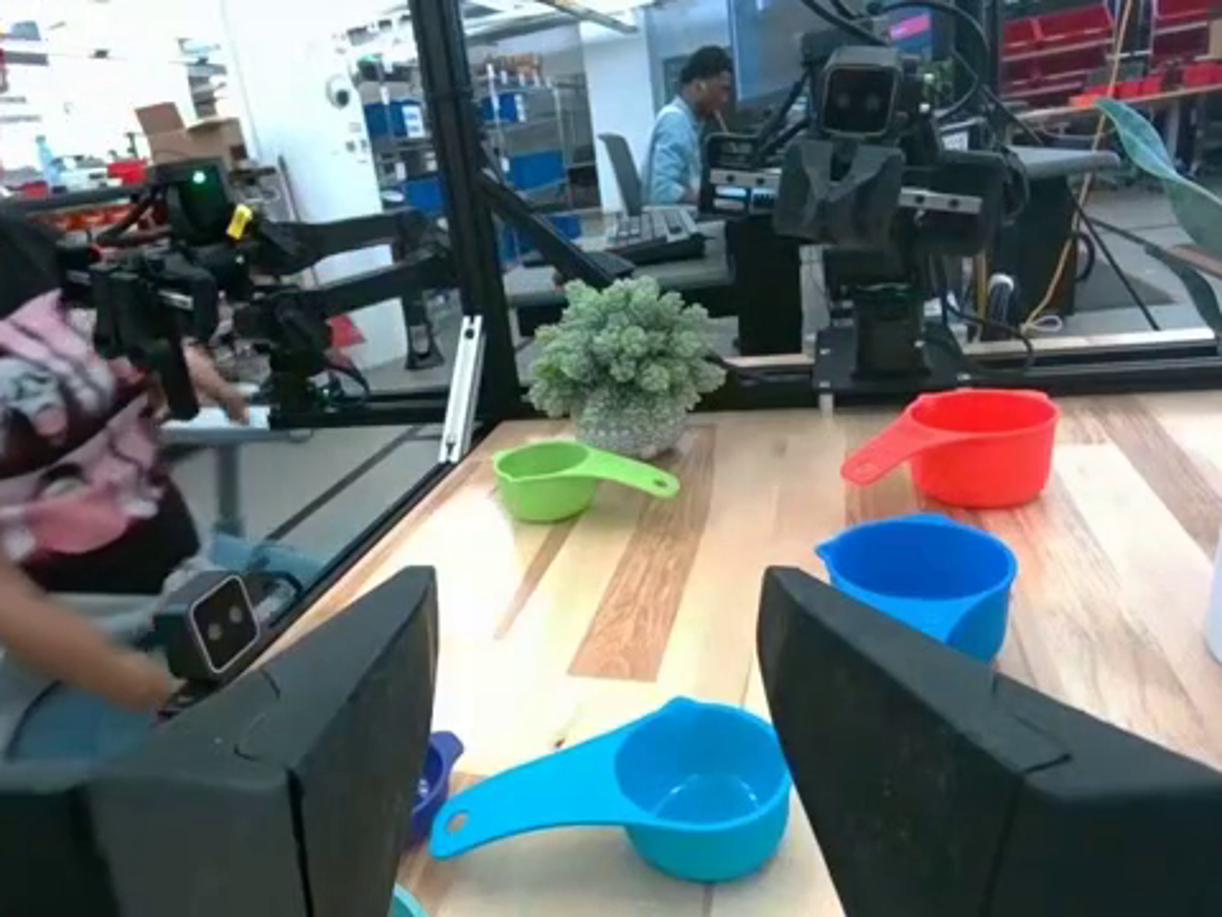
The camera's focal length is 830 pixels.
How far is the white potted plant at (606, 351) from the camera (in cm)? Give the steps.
Physical size ≈ 12.1 cm
Opposite edges: (560, 321), (690, 406)
Apparent size = √((690 − 560)² + (406 − 321)²) = 155 px
Depth = focal length × physical size / apparent size = 830 × 12.1 / 155 = 64.8 cm
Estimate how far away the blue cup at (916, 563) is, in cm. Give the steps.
Physical size ≈ 7.7 cm
Opposite edges: (847, 529), (1007, 609)
Apparent size = √((1007 − 847)² + (609 − 529)²) = 179 px
Depth = focal length × physical size / apparent size = 830 × 7.7 / 179 = 35.7 cm
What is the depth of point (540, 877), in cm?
29.5
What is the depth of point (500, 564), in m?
0.528
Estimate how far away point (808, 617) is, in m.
0.090
